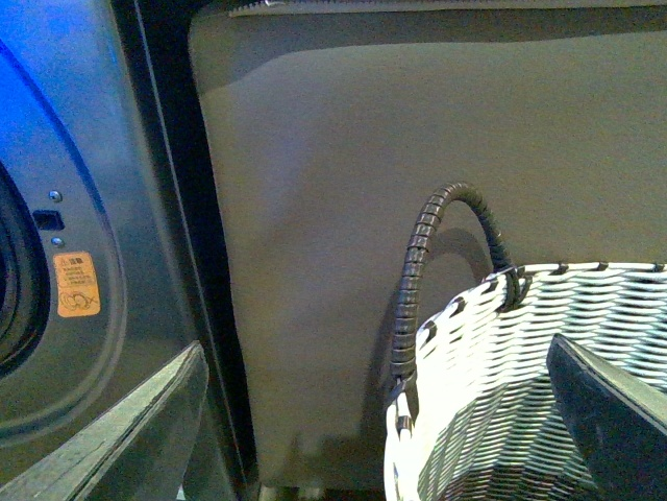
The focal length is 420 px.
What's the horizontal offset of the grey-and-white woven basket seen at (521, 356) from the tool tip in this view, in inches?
right: 5.7
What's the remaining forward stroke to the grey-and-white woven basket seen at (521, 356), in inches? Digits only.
6.8
